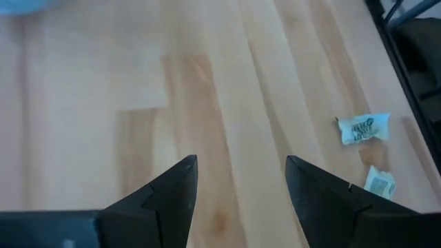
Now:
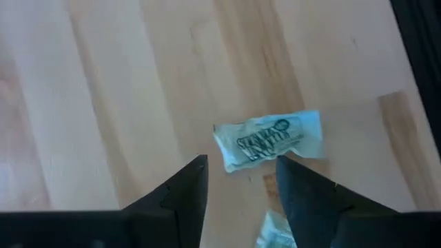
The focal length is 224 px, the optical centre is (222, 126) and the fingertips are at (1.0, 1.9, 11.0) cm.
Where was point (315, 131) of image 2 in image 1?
[385, 127]
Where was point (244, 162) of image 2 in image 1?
[353, 139]
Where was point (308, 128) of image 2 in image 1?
[381, 125]
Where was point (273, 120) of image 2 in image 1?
[366, 118]
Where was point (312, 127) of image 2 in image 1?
[383, 124]
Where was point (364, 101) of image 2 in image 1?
[396, 117]
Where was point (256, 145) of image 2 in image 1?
[357, 130]
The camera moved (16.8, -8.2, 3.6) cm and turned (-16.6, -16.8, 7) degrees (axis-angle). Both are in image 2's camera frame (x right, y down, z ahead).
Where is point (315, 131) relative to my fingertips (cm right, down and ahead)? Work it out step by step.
Match in image 1: (385, 127)
Lens distortion: small
With the camera's turn undone = (385, 127) rotated by (16.6, 16.8, -7) degrees = (530, 14)
Parallax in x = 530 - 315 = 215 px
Pixels from centre = 530 - 222 = 308 px
Depth = (focal length × move right - pixels from centre × move ahead) / parallax = (224 × 16.8 - 308 × 3.6) / 215 = (3763.2 - 1108.8) / 215 = 2654.4 / 215 = 12.3 cm
Right of the camera = (x - centre x) × depth / focal length = (315 - 222) × 12.3 / 224 = 5.1 cm
Down from the camera = (y - centre y) × depth / focal length = (131 - 126) × 12.3 / 224 = 0.3 cm
From the fingertips = (right, down, depth) - fingertips = (5.1, 0.3, 12.3) - (1.0, 1.9, 11.0) = (4.1, -1.6, 1.3) cm
Is that point where the fingertips would close? no
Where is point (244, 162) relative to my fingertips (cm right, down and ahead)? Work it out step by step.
Match in image 1: (353, 139)
Lens distortion: small
With the camera's turn undone = (353, 139) rotated by (16.6, 16.8, -7) degrees = (469, 41)
Parallax in x = 469 - 244 = 225 px
Pixels from centre = 469 - 222 = 247 px
Depth = (focal length × move right - pixels from centre × move ahead) / parallax = (224 × 16.8 - 247 × 3.6) / 225 = (3763.2 - 889.2) / 225 = 2874 / 225 = 12.8 cm
Right of the camera = (x - centre x) × depth / focal length = (244 - 222) × 12.8 / 224 = 1.3 cm
Down from the camera = (y - centre y) × depth / focal length = (162 - 126) × 12.8 / 224 = 2.1 cm
From the fingertips = (right, down, depth) - fingertips = (1.3, 2.1, 12.8) - (1.0, 1.9, 11.0) = (0.3, 0.2, 1.8) cm
Is that point where the fingertips would close? no
